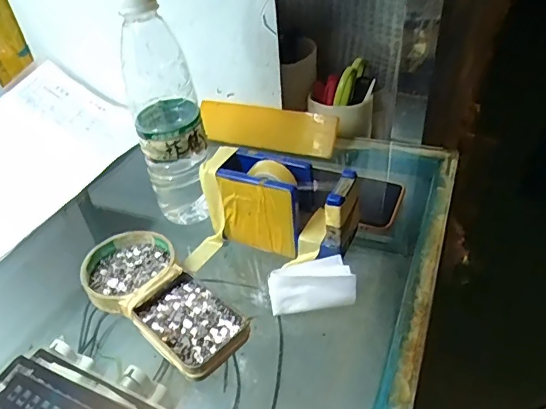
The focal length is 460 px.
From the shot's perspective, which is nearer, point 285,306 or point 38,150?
point 285,306

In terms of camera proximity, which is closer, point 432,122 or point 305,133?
point 305,133

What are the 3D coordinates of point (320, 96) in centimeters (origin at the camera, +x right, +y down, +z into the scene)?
(6.8, -15.4, 66.6)

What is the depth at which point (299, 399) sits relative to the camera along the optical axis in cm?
51.1

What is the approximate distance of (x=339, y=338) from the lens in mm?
557

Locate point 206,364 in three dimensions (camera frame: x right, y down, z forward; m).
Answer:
(-0.048, 0.117, 0.337)

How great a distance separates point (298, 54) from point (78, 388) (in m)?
0.56

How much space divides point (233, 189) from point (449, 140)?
3.716ft

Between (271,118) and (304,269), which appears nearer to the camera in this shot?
(304,269)

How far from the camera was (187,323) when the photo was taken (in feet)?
1.23

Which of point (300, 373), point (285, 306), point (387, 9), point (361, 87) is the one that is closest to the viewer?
point (285, 306)

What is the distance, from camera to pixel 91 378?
0.35 meters

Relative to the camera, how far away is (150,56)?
0.43 meters

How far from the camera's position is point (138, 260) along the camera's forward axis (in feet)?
1.44

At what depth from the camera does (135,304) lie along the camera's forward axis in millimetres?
381

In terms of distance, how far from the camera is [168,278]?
0.40 metres

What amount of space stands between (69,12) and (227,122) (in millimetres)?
278

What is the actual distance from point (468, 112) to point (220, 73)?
2.885 feet

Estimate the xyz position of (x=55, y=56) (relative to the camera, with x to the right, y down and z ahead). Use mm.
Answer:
(-337, -229, 711)

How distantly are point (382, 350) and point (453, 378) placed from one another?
0.79m

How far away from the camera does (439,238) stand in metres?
0.45

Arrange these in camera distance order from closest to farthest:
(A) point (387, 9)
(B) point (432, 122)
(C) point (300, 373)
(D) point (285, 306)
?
(D) point (285, 306)
(C) point (300, 373)
(A) point (387, 9)
(B) point (432, 122)

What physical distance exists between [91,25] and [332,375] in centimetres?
56.1
